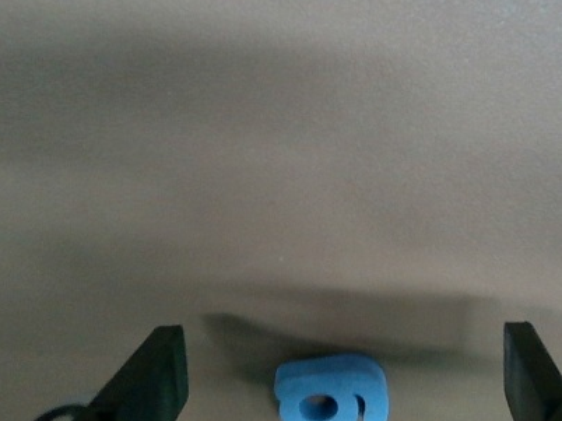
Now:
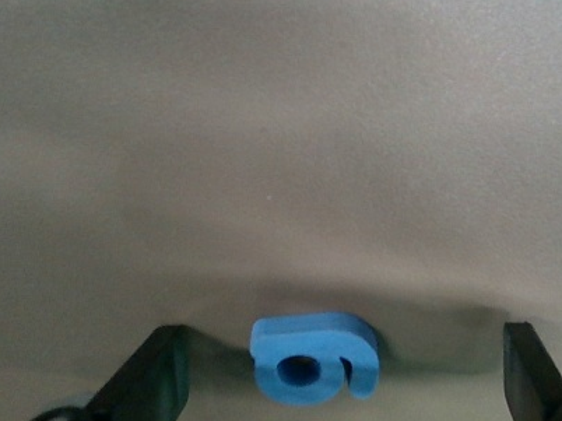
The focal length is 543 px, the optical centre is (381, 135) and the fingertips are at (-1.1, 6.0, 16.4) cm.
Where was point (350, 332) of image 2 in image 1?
[361, 371]
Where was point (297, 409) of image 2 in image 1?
out of view
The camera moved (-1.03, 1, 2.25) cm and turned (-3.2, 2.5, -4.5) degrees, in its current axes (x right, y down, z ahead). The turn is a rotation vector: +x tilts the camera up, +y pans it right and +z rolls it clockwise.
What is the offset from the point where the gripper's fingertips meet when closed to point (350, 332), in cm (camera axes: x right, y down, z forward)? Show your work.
Same point in image 1: (361, 371)
Lens distortion: small
With the camera's turn undone = (361, 371) rotated by (3.2, -2.5, 4.5) degrees = (321, 333)
Parallax in x = 321 − 350 = -29 px
Pixels from centre = 321 − 381 = -60 px
Depth = (focal length × move right − pixels from centre × move ahead) / parallax = (543 × (-1.03) − (-60) × 2.25) / (-29) = (-559.29 − (-135)) / (-29) = -424.29 / (-29) = 14.6 cm
Right of the camera = (x − centre x) × depth / focal length = (350 − 381) × 14.6 / 543 = -0.8 cm
Down from the camera = (y − centre y) × depth / focal length = (332 − 135) × 14.6 / 543 = 5.3 cm
From the fingertips = (right, down, depth) − fingertips = (-0.8, 5.3, 14.6) − (-1.1, 6.0, 16.4) = (0.3, -0.7, -1.8) cm
Would closing now pinch that exact spot? yes
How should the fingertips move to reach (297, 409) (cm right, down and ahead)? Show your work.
Same point in image 1: out of view, so can't triangulate
Depth by eye ≈ 15.4 cm
Right of the camera = (x − centre x) × depth / focal length = (297 − 381) × 15.4 / 543 = -2.4 cm
Down from the camera = (y − centre y) × depth / focal length = (409 − 135) × 15.4 / 543 = 7.8 cm
From the fingertips = (right, down, depth) − fingertips = (-2.4, 7.8, 15.4) − (-1.1, 6.0, 16.4) = (-1.3, 1.8, -1.0) cm
Would closing now pinch that exact spot? maybe
